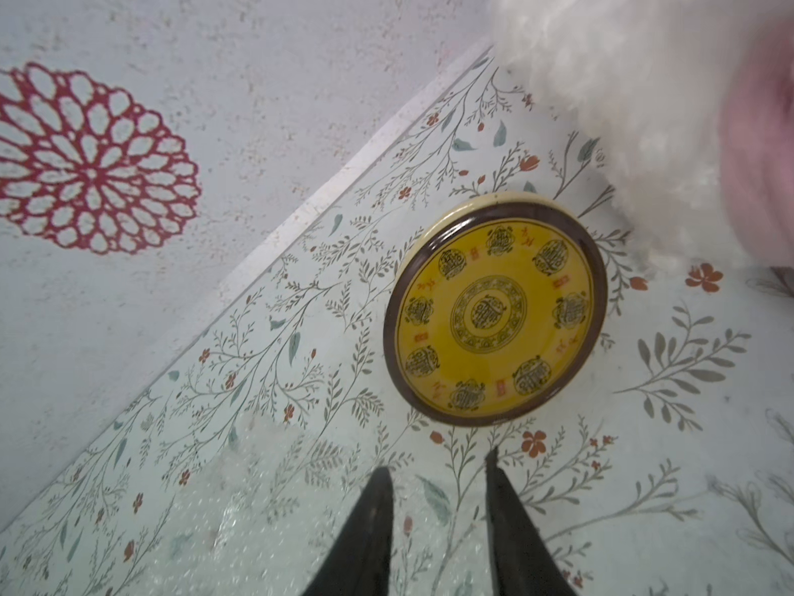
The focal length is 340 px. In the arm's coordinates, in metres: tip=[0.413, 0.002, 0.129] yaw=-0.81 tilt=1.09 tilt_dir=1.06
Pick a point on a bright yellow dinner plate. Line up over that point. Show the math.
Bright yellow dinner plate: at (497, 313)
Going straight down, the gripper lands at: (546, 502)
Gap right in the picture: about -0.012 m
Gap up in the picture: about 0.102 m
Picture right, in the arm's axes = (cos(yaw), sin(yaw)) = (cos(-0.81), sin(-0.81)) = (0.689, -0.724)
Picture up, in the arm's axes = (-sin(yaw), cos(yaw)) = (0.724, 0.689)
Move = gap right * picture right + gap up * picture up = -0.012 * (0.689, -0.724) + 0.102 * (0.724, 0.689) = (0.066, 0.079) m
New position = tip + move = (0.413, 0.002) + (0.066, 0.079) = (0.479, 0.081) m
Distance to move = sqrt(0.066^2 + 0.079^2) = 0.103 m
Lined up to begin with (within 0.02 m)? 0.103 >= 0.02, so no
